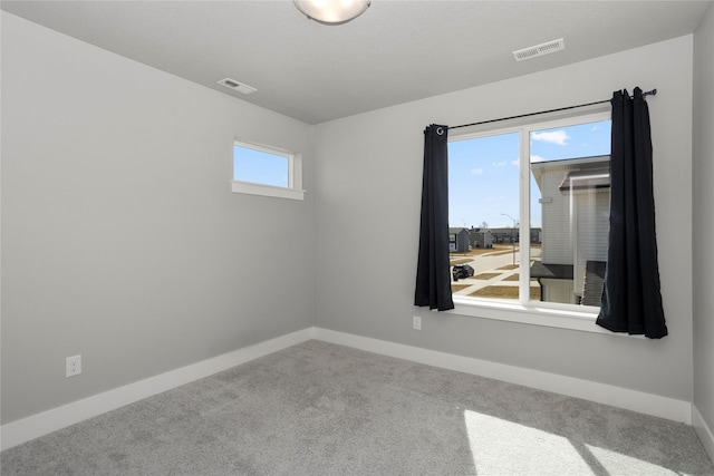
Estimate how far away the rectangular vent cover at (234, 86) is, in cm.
314.1
